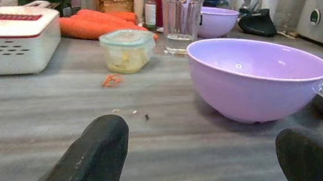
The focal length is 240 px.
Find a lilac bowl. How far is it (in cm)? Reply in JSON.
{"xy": [256, 80], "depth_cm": 18.7}
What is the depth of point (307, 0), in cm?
66.2
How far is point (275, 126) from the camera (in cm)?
24.4
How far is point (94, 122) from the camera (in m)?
0.090
